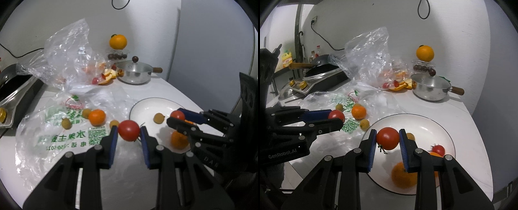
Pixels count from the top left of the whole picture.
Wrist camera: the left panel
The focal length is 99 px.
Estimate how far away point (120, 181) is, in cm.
12.7
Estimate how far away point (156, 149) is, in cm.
7.3
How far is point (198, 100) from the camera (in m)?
0.473
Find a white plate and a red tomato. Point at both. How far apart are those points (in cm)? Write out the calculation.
White plate: at (144, 105), depth ≈ 26.2 cm
Red tomato: at (128, 129), depth ≈ 11.0 cm
Gap across the image ≈ 5.1 cm
Depth gap = 26.2 - 11.0 = 15.2 cm
Total distance = √(gap across the image² + depth gap²) = √(5.1² + 15.2²) = 16.0 cm
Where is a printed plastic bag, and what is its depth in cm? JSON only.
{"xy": [53, 137], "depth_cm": 17.2}
